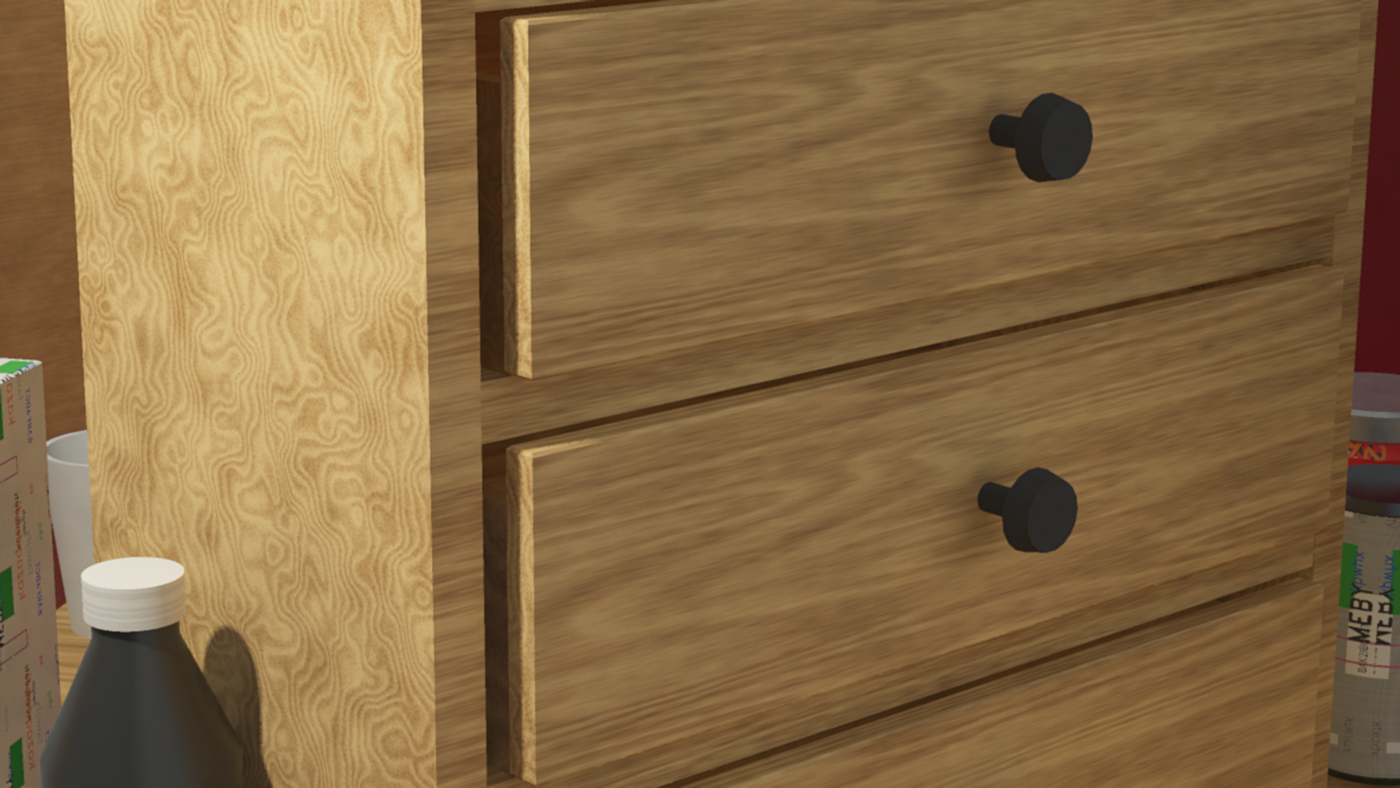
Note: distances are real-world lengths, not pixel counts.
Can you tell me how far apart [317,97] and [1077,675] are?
34.6 centimetres

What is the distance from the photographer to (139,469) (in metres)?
0.898

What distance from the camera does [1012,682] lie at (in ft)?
3.132

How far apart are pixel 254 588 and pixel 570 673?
110 mm

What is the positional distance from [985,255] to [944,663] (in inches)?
5.53

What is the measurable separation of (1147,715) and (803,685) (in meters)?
0.177

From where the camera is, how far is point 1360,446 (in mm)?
1222

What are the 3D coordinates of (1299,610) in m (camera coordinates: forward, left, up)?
(1.050, -0.222, -0.080)

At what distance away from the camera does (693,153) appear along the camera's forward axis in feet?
2.637

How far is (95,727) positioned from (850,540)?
0.771 feet

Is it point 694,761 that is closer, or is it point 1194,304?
point 694,761

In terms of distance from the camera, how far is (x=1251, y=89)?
0.970 meters

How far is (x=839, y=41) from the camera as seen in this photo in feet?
2.735

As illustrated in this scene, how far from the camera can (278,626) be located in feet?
2.790

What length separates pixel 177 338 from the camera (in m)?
0.867

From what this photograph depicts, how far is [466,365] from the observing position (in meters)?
0.778

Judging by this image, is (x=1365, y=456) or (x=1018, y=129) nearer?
(x=1018, y=129)

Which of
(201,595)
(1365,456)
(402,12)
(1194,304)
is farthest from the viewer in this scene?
(1365,456)

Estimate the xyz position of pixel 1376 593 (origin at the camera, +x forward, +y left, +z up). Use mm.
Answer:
(1151, -275, -81)

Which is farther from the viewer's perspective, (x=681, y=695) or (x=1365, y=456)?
(x=1365, y=456)

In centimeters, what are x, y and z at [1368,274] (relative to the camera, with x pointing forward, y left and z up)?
(156.6, -37.0, 6.6)

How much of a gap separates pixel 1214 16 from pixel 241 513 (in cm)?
36.3

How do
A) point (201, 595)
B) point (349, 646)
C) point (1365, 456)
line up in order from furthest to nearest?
point (1365, 456)
point (201, 595)
point (349, 646)
